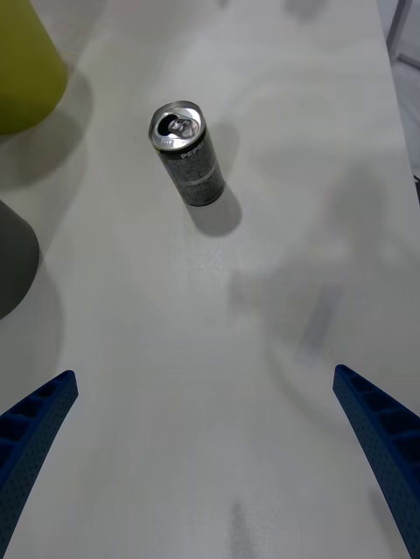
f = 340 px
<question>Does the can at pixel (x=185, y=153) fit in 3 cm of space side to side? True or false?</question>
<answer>False.</answer>
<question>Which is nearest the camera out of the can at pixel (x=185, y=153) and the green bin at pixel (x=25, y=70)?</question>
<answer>can</answer>
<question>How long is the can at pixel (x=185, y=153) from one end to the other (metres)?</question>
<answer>0.112</answer>
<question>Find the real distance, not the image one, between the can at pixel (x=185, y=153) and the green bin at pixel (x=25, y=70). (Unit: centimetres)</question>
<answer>29.3</answer>
